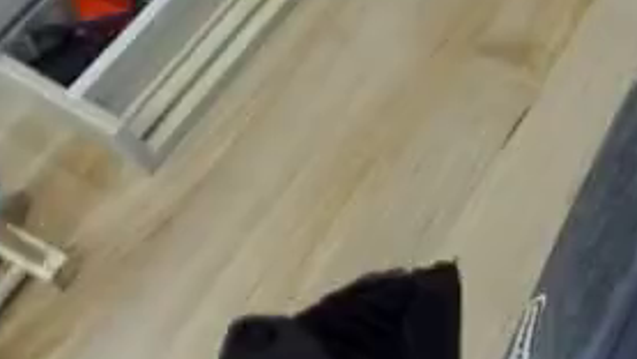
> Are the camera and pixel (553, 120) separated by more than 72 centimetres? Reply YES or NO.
NO
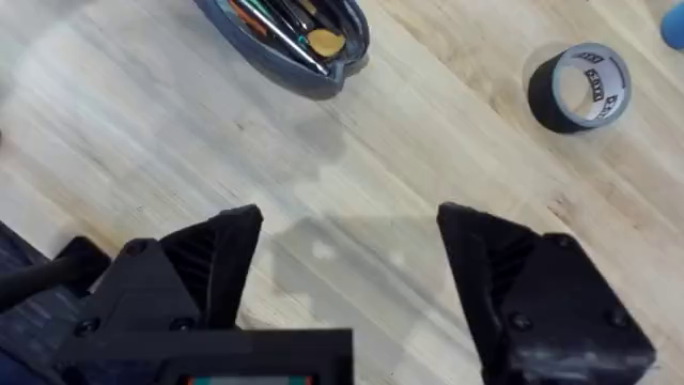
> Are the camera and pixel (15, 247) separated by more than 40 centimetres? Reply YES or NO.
YES
